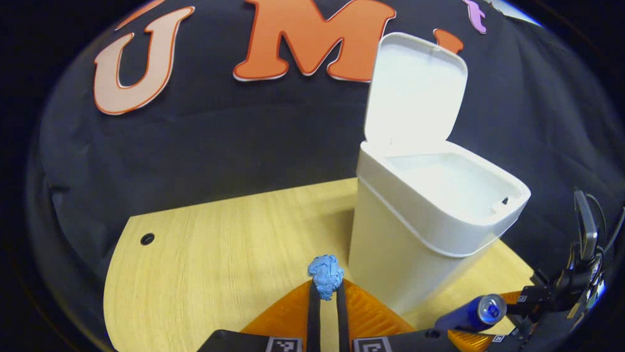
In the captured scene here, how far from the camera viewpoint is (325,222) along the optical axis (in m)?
0.539

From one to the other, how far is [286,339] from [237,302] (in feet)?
1.151

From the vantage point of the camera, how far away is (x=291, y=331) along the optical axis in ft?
0.209

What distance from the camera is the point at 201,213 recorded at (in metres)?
0.527

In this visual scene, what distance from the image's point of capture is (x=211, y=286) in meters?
0.332

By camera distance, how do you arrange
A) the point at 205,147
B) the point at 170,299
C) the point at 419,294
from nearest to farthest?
the point at 419,294, the point at 170,299, the point at 205,147

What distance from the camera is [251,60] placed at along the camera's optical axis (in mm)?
357

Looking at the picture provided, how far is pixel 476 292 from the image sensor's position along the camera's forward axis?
11.60 inches

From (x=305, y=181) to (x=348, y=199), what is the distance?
0.491 feet

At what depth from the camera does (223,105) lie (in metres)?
0.409

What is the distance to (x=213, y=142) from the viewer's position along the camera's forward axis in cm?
45.6

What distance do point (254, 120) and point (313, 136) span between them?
0.163 metres

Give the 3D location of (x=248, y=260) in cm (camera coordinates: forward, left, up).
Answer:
(40.1, 14.8, -20.9)

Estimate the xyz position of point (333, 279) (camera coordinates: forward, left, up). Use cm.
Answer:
(11.2, -1.2, -7.4)

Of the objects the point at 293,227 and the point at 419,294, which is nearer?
the point at 419,294

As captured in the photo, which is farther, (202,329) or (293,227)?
(293,227)

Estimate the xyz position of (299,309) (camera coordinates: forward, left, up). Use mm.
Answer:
(84, 8, -79)

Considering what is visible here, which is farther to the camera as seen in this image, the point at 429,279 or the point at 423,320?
the point at 423,320

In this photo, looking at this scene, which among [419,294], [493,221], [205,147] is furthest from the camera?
[205,147]

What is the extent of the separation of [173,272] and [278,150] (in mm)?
447

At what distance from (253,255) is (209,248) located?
121mm

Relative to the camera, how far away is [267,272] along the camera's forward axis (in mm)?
379

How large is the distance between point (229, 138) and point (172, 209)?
13.36 inches
